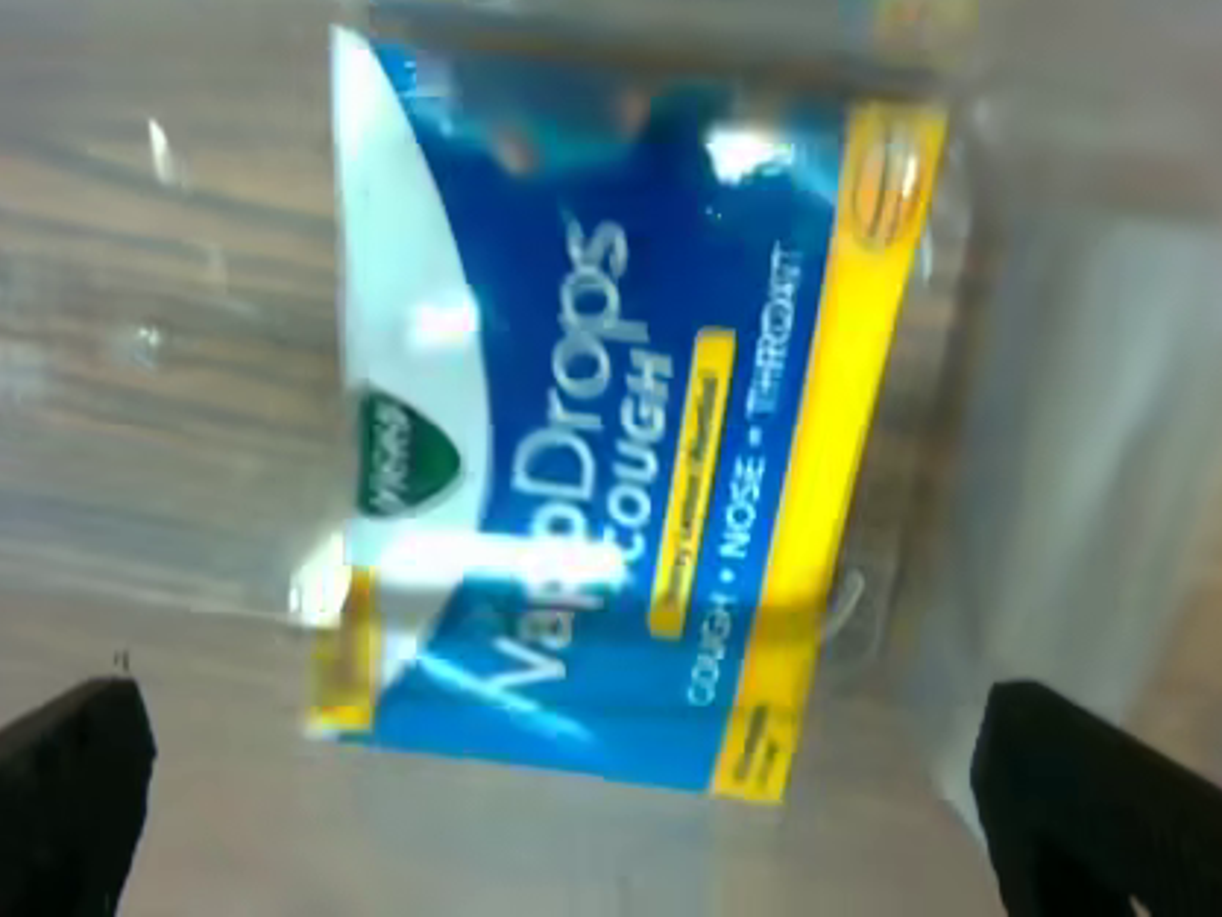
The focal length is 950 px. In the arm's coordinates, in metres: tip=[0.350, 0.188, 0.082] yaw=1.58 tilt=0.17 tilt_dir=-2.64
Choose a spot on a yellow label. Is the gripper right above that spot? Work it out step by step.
Yellow label: pixel (710, 376)
Where the gripper would land: (573, 546)
Gap right in the picture ~ 0.018 m
Gap up in the picture ~ 0.026 m
Picture right, in the arm's axes = (cos(yaw), sin(yaw)) = (cos(1.58), sin(1.58)) = (-0.009, 1.000)
Picture up, in the arm's axes = (-sin(yaw), cos(yaw)) = (-1.000, -0.009)
Move = gap right * picture right + gap up * picture up = 0.018 * (-0.009, 1.000) + 0.026 * (-1.000, -0.009) = (-0.026, 0.018) m
Goal = tip + move = (0.350, 0.188) + (-0.026, 0.018) = (0.324, 0.206) m
Distance to move = sqrt((-0.026)**2 + 0.018**2) = 0.032 m
Lined up (within 0.02 m)? 0.032 >= 0.02, so no
